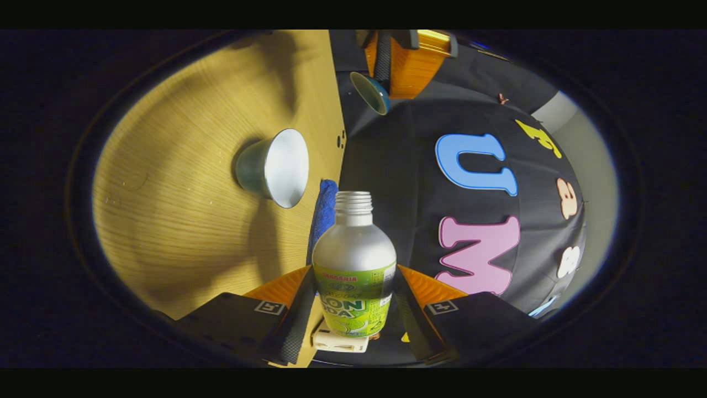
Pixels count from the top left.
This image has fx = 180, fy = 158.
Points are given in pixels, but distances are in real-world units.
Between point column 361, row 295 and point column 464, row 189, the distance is 51.8 cm.
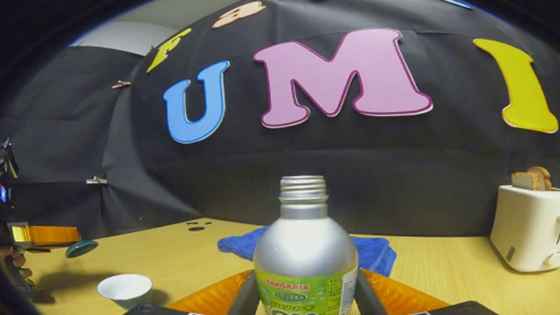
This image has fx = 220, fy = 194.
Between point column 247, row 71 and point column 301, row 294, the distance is 54.5 cm.
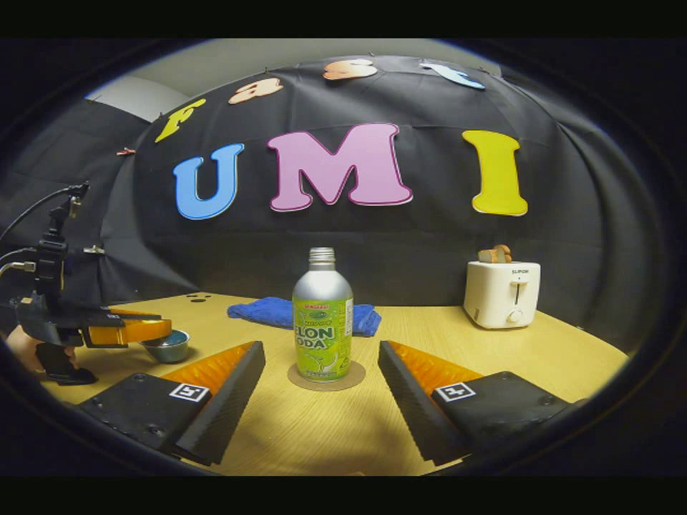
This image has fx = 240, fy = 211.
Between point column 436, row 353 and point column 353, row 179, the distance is 44.2 cm.
